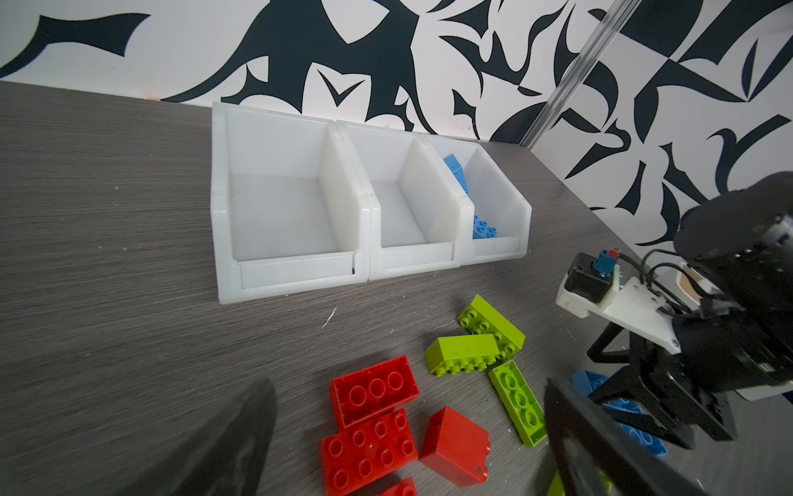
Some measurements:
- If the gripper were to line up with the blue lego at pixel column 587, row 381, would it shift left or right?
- right
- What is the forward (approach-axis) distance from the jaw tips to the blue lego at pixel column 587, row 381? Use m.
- approx. 0.14m
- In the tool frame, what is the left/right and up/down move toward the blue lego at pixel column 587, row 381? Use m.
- right 0.20m / down 0.17m
